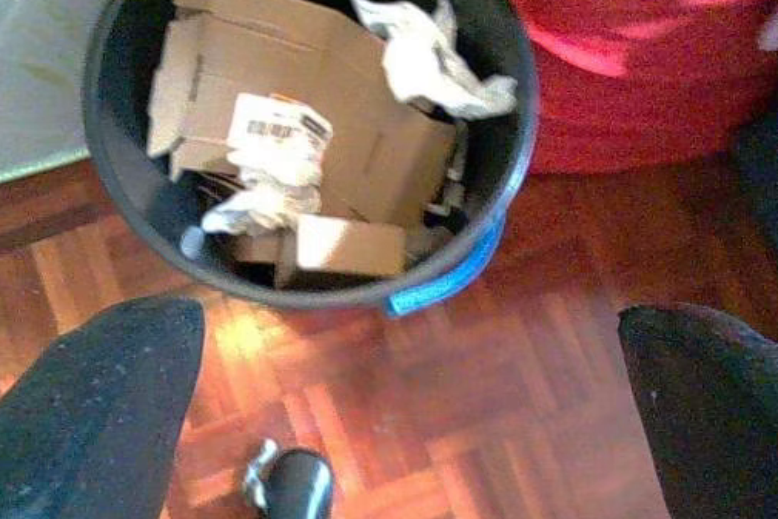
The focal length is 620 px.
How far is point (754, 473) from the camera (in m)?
0.071
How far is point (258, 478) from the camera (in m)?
0.633
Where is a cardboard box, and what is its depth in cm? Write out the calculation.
Position in the image: (242, 37)
Edges: (163, 57), (448, 151)
Apparent span = sqrt((448 - 163)**2 + (151 - 57)**2) = 300 px
Actual span ~ 22.7 cm
Distance = focal length * actual span / apparent span = 620 * 22.7 / 300 = 46.9 cm
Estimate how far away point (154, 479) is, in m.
0.083
